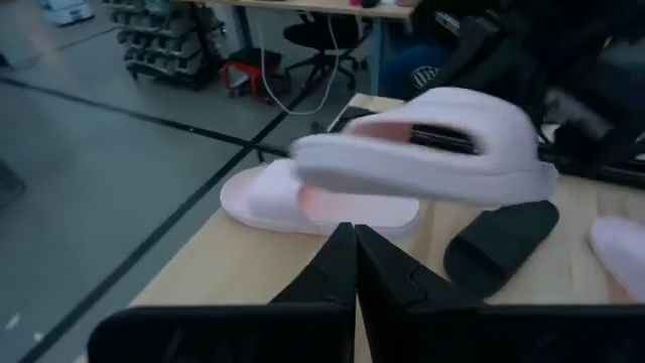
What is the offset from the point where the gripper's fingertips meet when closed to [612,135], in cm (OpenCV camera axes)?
(15.3, -4.7, 7.4)

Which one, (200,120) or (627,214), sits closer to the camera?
(627,214)

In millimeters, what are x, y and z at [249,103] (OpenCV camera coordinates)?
(-637, -685, 2752)

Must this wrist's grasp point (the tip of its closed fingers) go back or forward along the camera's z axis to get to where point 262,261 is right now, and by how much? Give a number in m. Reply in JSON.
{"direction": "forward", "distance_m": 0.271}

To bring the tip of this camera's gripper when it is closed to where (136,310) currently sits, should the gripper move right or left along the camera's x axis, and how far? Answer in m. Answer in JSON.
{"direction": "left", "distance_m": 0.031}

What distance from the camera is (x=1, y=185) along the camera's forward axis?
203.9 cm

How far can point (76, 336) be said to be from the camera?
1.33 metres

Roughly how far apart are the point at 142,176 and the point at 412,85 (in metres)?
1.75

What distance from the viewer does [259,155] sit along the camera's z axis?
2.20 metres

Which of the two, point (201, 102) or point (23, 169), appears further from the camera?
point (201, 102)

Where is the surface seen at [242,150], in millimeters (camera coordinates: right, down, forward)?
(-567, -232, 2242)

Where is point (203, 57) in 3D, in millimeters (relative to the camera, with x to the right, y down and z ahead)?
(-1145, -1189, 3051)

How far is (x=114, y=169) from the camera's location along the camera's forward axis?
215.1 centimetres

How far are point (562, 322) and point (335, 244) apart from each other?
5.6 centimetres

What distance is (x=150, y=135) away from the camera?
2.44 m

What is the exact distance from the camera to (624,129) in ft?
0.59

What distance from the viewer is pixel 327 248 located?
0.08 meters

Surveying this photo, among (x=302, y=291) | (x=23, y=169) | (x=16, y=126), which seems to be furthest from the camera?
(x=16, y=126)

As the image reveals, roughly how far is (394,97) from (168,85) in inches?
90.10

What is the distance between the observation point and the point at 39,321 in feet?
4.54

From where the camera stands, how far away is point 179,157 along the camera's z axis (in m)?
2.22

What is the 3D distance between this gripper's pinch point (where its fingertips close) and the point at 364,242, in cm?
2.0

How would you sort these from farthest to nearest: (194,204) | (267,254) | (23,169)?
(23,169) → (194,204) → (267,254)

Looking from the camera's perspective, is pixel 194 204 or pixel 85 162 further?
pixel 85 162

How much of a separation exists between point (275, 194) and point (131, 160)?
2230 mm

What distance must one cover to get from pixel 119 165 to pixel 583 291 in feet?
8.13

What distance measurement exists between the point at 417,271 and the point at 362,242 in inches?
0.84
